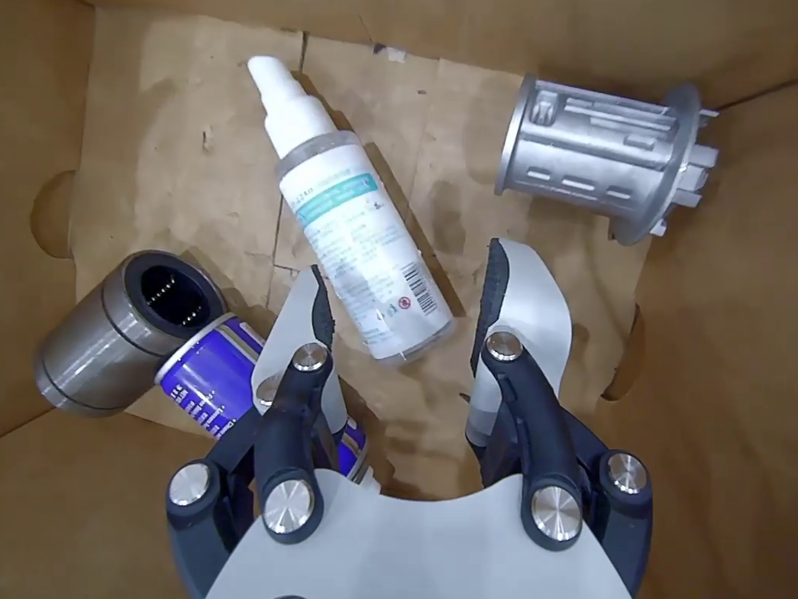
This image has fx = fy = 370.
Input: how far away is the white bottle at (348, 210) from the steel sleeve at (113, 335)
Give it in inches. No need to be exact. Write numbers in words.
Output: four inches
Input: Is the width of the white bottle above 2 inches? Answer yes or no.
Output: no
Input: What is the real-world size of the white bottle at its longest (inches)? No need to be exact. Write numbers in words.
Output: five inches
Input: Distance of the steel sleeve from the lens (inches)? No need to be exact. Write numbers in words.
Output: six inches
